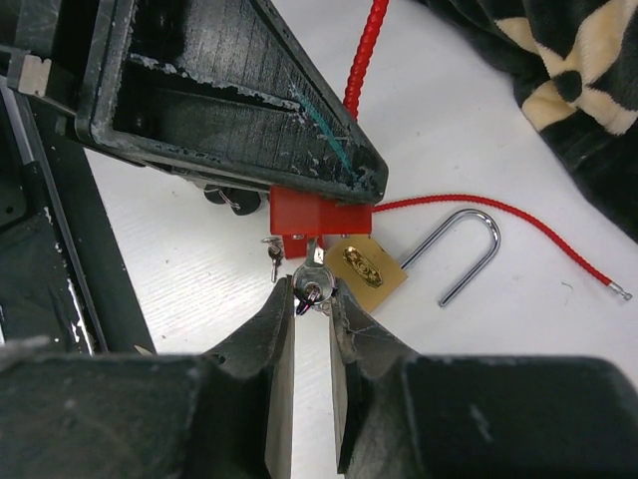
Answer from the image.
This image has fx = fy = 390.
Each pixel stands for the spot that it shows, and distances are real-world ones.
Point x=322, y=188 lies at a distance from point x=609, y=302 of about 29 cm.
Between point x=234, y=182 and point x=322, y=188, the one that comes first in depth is point x=322, y=188.
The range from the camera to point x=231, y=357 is 8 cm.
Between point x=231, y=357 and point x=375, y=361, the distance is 3 cm.
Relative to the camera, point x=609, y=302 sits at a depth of 29 cm.
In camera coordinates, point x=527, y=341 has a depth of 29 cm.
